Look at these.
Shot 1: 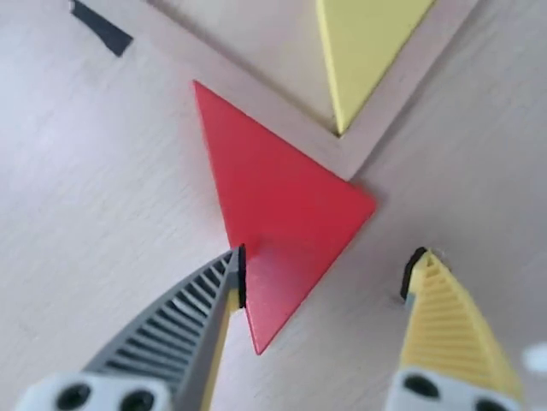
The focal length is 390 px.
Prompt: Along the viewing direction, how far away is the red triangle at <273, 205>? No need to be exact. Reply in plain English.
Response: From the look of it, the red triangle at <273, 205> is 13 centimeters from the camera.

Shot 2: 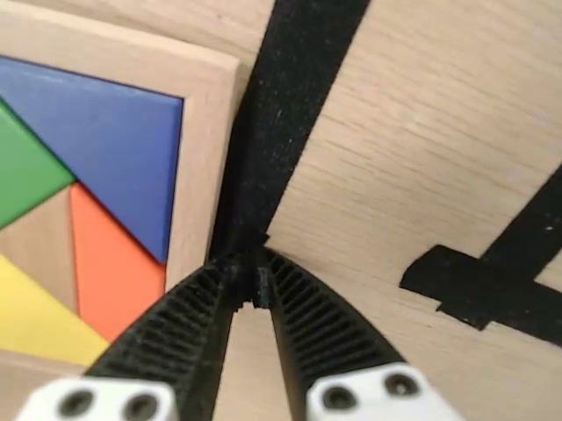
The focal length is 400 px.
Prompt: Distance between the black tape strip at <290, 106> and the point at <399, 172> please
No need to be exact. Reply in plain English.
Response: distance from the black tape strip at <290, 106> to the point at <399, 172> is roughly 3 centimeters

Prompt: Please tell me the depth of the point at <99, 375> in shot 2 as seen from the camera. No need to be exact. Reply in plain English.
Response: The distance between the lens and the point at <99, 375> in shot 2 is 8 centimeters.

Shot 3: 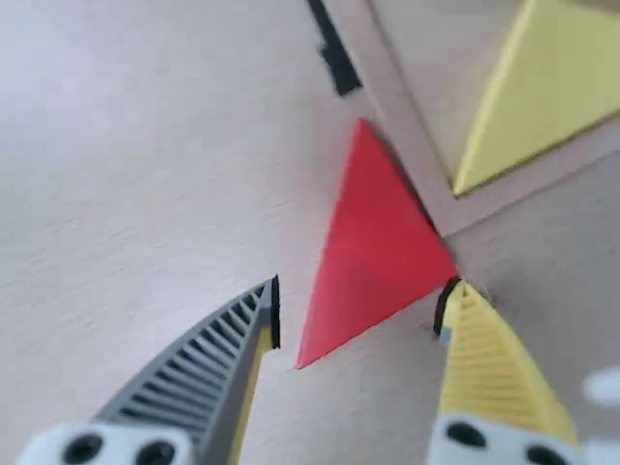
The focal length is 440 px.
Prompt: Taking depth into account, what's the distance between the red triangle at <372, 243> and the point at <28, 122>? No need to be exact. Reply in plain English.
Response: The distance of the red triangle at <372, 243> from the point at <28, 122> is about 13 centimeters.

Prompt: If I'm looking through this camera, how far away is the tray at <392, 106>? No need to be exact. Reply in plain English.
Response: The tray at <392, 106> appears at a camera distance of 15 centimeters.

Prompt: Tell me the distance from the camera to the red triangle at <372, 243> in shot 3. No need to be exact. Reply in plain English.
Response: The red triangle at <372, 243> in shot 3 is at a depth of 16 centimeters.

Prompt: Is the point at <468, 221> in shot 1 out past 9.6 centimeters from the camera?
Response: Yes.

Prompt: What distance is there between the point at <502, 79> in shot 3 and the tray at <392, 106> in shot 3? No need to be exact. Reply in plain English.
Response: From the point at <502, 79> in shot 3 to the tray at <392, 106> in shot 3 it is 4 centimeters.

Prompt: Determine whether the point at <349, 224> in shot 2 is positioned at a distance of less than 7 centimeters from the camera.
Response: No.

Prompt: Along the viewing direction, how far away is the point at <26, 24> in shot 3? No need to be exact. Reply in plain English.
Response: The camera is separated from the point at <26, 24> in shot 3 by 15 centimeters.

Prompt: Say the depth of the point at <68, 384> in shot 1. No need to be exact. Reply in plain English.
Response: The point at <68, 384> in shot 1 lies at roughly 7 centimeters from the camera.

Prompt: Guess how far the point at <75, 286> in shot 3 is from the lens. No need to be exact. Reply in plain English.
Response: Along the camera's viewing axis, the point at <75, 286> in shot 3 is 17 centimeters out.

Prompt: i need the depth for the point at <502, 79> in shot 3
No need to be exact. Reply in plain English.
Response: Along the camera's viewing axis, the point at <502, 79> in shot 3 is 14 centimeters out.

